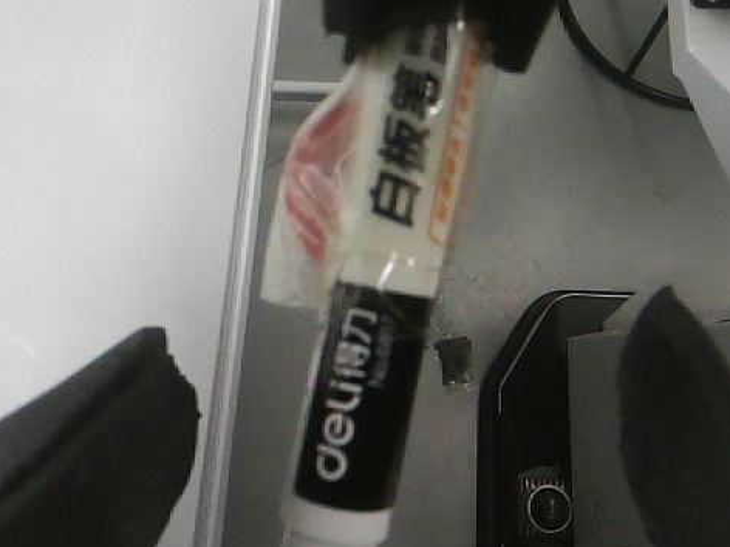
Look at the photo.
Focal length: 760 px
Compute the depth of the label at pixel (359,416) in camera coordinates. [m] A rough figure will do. About 0.10 m.
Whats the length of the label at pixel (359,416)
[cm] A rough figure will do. That's around 3 cm.
